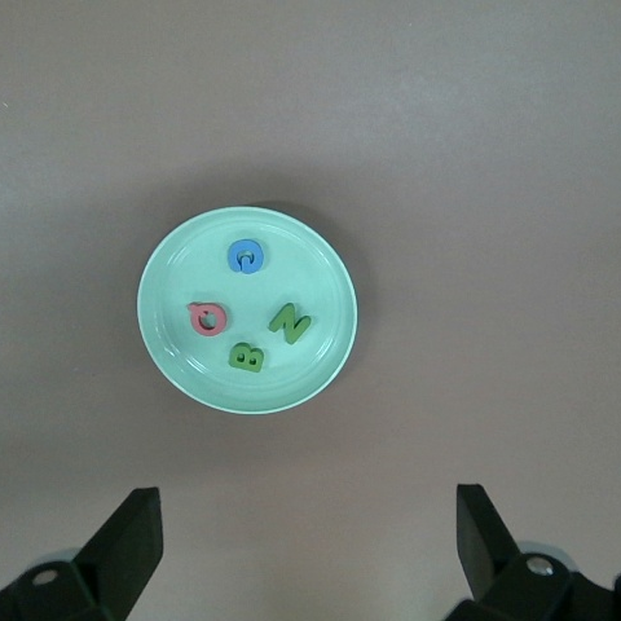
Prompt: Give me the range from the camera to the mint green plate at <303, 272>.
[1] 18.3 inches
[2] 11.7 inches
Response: 1

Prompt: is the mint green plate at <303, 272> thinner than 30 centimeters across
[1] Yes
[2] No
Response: 1

